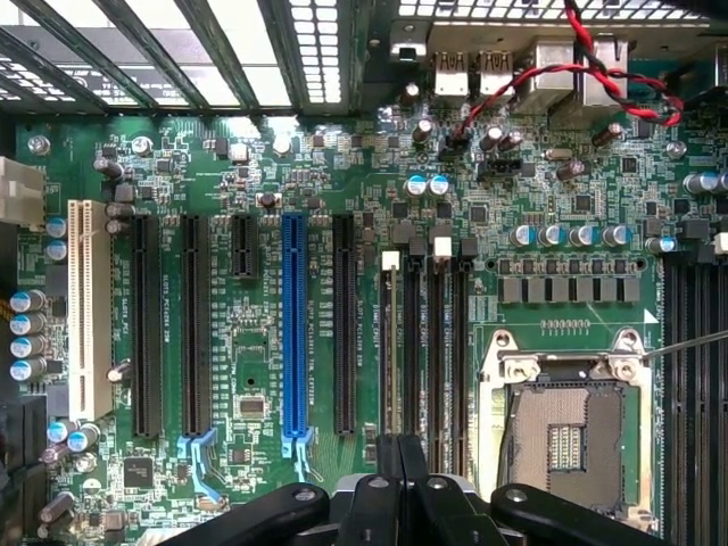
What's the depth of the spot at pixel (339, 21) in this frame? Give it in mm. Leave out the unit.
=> 120
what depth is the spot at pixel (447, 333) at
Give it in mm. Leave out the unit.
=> 192
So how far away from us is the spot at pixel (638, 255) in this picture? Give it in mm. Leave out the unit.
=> 195
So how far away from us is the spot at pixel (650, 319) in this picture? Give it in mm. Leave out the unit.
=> 195
